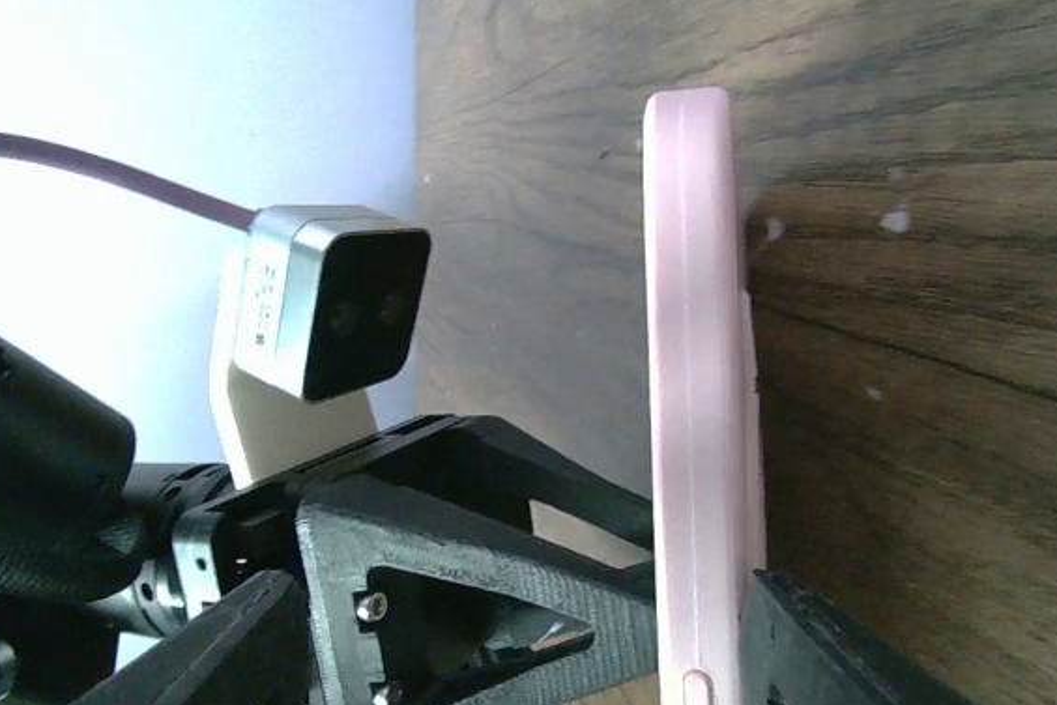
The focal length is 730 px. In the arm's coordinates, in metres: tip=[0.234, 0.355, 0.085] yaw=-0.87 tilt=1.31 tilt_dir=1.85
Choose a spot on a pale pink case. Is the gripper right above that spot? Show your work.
Pale pink case: pixel (709, 522)
Going straight down, the gripper lands at: (669, 601)
Offset right in the image ≈ 0.007 m
Offset up in the image ≈ 0.013 m
Image right, in the arm's axes = (cos(yaw), sin(yaw)) = (cos(-0.87), sin(-0.87)) = (0.645, -0.764)
Image up, in the arm's axes = (-sin(yaw), cos(yaw)) = (0.764, 0.645)
Move = offset right × image right + offset up × image up = 0.007 × (0.645, -0.764) + 0.013 × (0.764, 0.645) = (0.014, 0.003) m
Goal = tip + move = (0.234, 0.355) + (0.014, 0.003) = (0.248, 0.358) m
Length of the move = √(0.014² + 0.003²) = 0.014 m
Lined up (within 0.02 m)? 0.014 < 0.02, so yes
